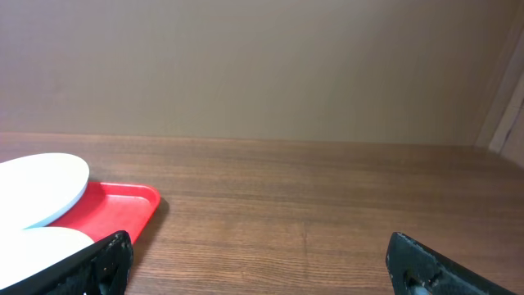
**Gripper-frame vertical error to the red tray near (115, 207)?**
It's 170 mm down.

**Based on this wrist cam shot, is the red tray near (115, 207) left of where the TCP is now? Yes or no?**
yes

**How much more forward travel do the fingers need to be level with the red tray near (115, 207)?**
240 mm more.

